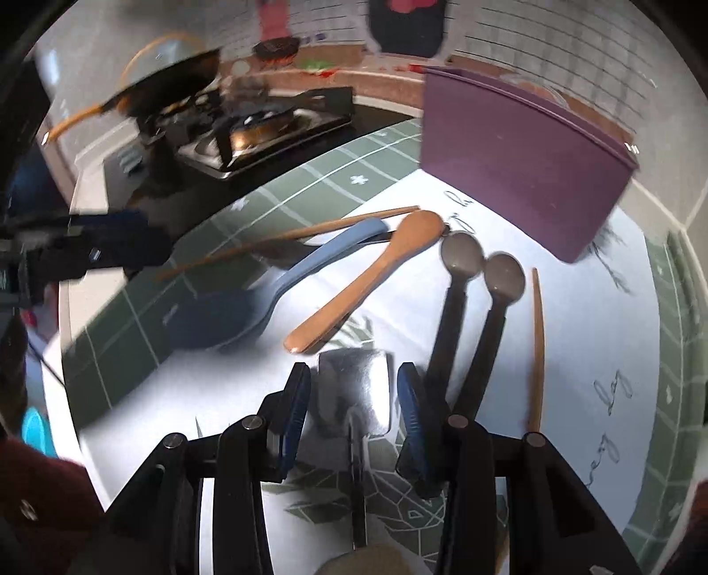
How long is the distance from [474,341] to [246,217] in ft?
0.605

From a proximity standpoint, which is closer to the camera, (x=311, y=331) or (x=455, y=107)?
(x=311, y=331)

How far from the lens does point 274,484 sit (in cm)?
9.9

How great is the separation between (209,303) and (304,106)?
0.372 meters

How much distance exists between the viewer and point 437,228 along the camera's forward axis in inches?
7.26

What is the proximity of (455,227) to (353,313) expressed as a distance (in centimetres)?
10.9

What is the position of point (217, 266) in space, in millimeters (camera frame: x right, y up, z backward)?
(-93, 23, -172)

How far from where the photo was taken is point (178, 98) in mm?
396

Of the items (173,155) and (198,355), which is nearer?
(198,355)

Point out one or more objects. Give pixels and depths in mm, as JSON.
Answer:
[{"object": "shiny steel spatula blade", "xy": [356, 393], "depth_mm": 121}, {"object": "purple plastic holder", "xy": [522, 168], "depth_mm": 157}]

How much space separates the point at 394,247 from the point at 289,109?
26.1 cm

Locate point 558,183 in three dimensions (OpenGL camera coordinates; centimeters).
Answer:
(14.7, 8.4, -13.9)

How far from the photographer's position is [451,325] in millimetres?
142

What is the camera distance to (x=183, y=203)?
0.720ft

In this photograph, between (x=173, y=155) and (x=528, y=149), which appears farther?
(x=173, y=155)

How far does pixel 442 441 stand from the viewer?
7.2cm

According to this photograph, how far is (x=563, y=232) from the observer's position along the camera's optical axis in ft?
0.524

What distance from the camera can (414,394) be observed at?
0.095 metres
